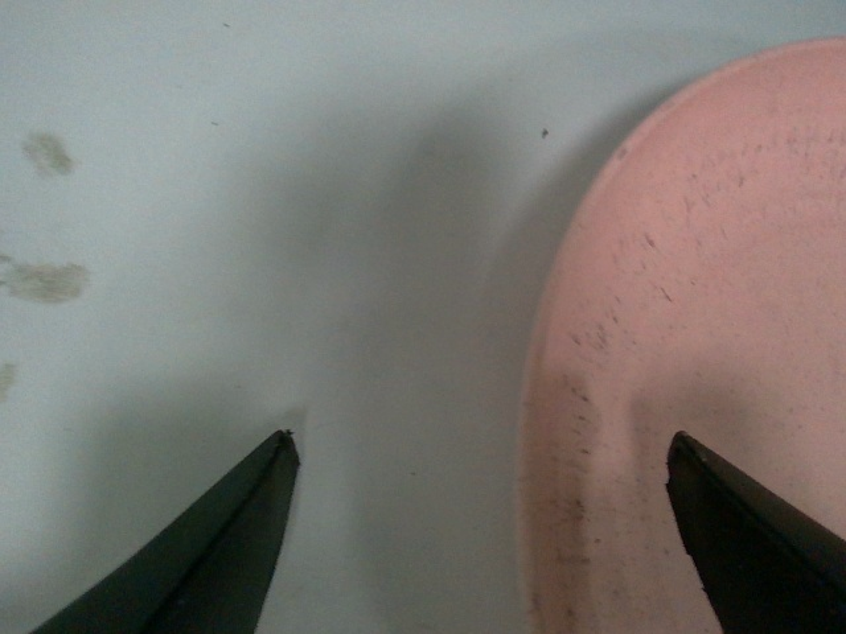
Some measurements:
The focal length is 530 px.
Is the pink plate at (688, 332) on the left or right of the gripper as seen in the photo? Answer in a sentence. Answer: In this image, the pink plate at (688, 332) sits on the gripper's right.
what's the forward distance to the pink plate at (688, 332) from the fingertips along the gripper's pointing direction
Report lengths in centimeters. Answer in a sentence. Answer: The along-axis distance from the fingertips to the pink plate at (688, 332) works out to 3.2 centimeters.
